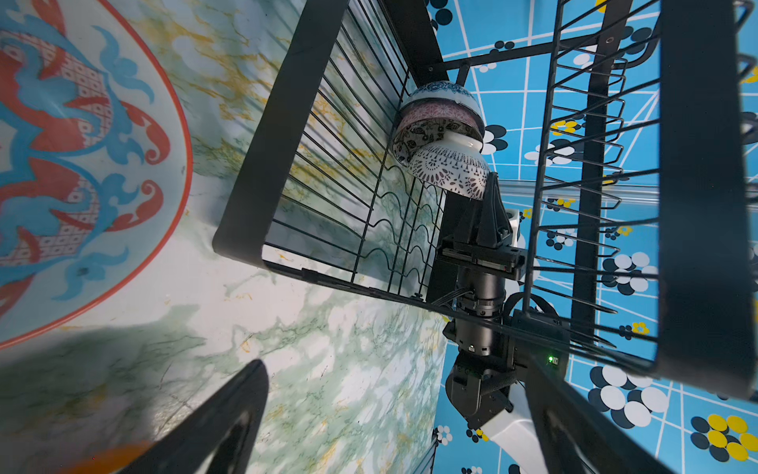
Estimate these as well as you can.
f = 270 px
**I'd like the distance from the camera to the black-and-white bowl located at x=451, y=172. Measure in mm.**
304 mm.

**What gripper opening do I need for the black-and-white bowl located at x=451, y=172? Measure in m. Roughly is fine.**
0.09 m.

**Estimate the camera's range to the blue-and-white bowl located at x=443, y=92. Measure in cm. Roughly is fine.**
32 cm.

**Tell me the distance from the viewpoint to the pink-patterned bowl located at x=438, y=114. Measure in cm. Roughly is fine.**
31 cm.

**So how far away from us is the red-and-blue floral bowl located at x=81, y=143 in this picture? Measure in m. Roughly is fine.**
0.12 m.

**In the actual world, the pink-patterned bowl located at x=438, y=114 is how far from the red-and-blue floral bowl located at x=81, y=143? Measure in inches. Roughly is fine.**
11 in.

